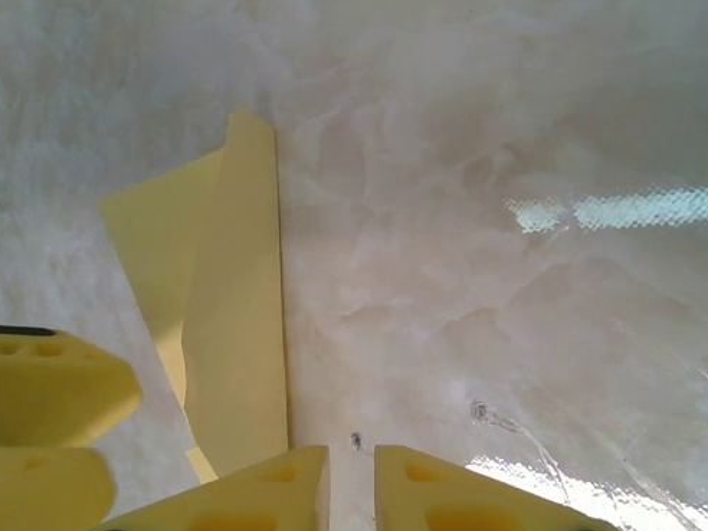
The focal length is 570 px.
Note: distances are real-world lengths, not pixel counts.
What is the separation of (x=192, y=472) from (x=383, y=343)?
0.484ft

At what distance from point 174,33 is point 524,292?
178 mm

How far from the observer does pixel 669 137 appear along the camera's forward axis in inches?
4.74

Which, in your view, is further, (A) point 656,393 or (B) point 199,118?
(B) point 199,118

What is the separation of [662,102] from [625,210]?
2.4 cm

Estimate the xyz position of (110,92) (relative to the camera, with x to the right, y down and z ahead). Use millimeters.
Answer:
(-119, -84, 273)

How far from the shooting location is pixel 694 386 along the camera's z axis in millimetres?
124

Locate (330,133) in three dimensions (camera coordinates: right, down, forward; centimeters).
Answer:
(-0.8, -4.3, 18.3)

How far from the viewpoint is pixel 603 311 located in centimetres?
13.5

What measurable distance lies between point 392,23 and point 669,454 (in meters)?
0.133

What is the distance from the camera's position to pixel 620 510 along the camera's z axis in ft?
0.456

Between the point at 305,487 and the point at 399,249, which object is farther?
the point at 399,249

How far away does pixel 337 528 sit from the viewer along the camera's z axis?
0.209 meters

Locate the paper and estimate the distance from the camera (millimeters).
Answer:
(236, 324), 192 millimeters

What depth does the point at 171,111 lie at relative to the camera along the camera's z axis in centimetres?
24.1

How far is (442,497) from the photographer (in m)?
0.072

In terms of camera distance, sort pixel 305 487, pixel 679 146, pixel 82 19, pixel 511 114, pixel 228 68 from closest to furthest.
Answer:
pixel 305 487
pixel 679 146
pixel 511 114
pixel 228 68
pixel 82 19

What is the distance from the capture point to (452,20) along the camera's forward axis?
15.0 cm
